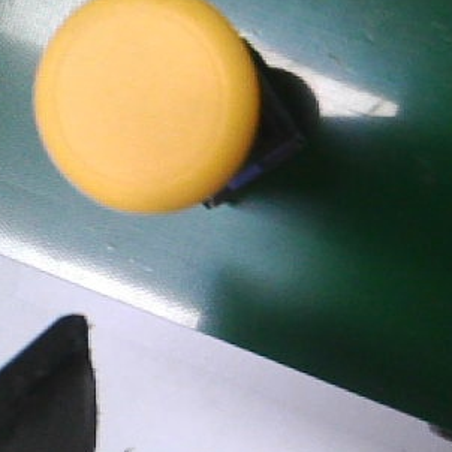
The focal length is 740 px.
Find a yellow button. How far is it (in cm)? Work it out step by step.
Position in the image: (145, 80)
Edge pixels: (35, 98), (259, 98)
Apparent size = 259 - 35 = 224 px
True size ≈ 3.5 cm
Depth = focal length · true size / apparent size = 740 · 3.5 / 224 = 11.6 cm
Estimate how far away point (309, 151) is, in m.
0.193
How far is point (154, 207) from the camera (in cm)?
11.3
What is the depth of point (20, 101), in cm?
20.0
